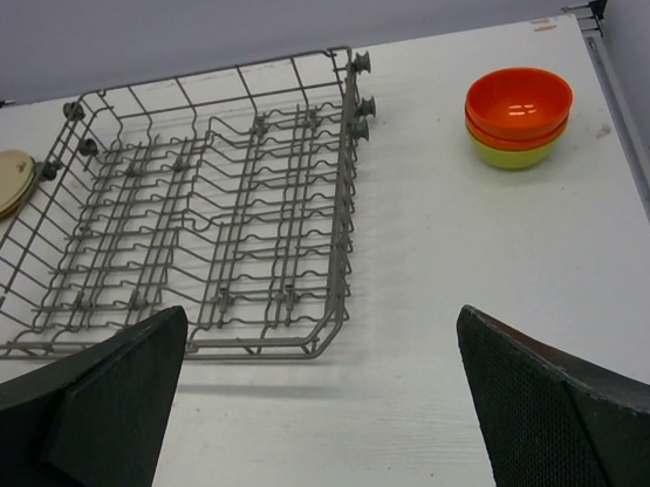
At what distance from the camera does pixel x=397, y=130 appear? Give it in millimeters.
Around 644 mm.
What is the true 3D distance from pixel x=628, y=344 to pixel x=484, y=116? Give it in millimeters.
Around 291 mm, point to point.
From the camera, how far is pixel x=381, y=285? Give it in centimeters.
Around 51.9 cm.
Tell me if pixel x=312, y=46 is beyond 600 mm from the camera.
Yep.
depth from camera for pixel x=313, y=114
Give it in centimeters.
It's roughly 69.9 cm from the lens.
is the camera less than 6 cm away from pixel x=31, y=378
Nope.
